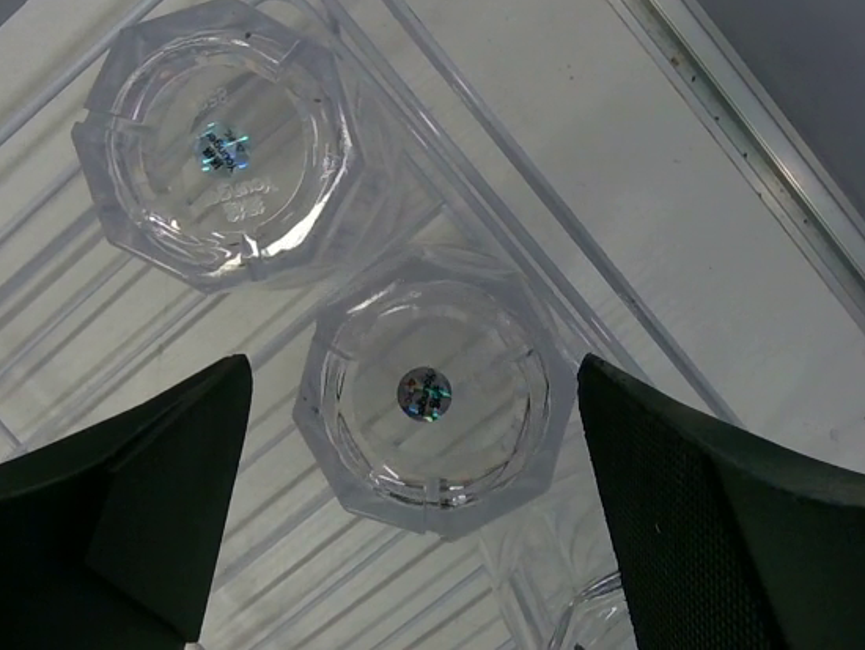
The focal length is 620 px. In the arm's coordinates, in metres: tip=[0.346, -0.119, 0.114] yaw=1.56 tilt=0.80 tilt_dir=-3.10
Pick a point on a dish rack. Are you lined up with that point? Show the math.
Dish rack: pixel (51, 331)
Where the gripper would land, going straight down: (409, 356)
Gap right in the picture ≈ -0.158 m
Gap up in the picture ≈ -0.011 m (as if seen from straight overhead; perspective puts the point's pixel above the landing spot)
Picture right, in the arm's axes = (cos(yaw), sin(yaw)) = (cos(1.56), sin(1.56)) = (0.011, 1.000)
Picture up, in the arm's axes = (-sin(yaw), cos(yaw)) = (-1.000, 0.011)
Move = gap right · picture right + gap up · picture up = -0.158 · (0.011, 1.000) + (-0.011) · (-1.000, 0.011) = (0.009, -0.158) m
Goal = tip + move = (0.346, -0.119) + (0.009, -0.158) = (0.355, -0.277) m
Length of the move = √(0.009² + (-0.158)²) = 0.158 m
Lined up (within 0.02 m)? 0.158 ≥ 0.02, so no
